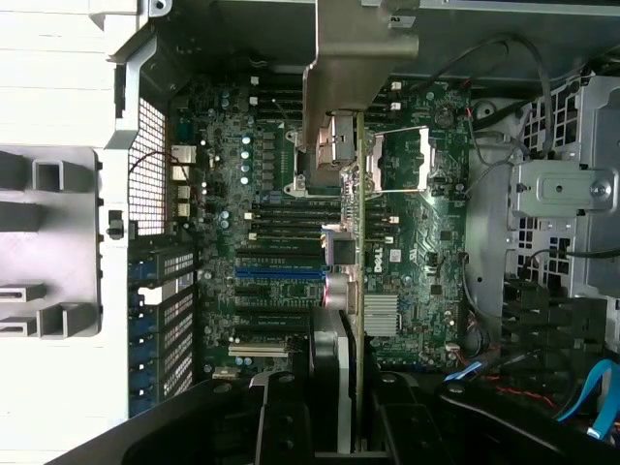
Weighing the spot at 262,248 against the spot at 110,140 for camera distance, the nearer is the spot at 110,140.
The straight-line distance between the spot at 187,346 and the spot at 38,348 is 19.1 cm.
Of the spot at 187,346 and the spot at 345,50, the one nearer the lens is the spot at 345,50.
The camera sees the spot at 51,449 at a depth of 42.9 cm.
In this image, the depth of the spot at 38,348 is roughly 42.6 cm.
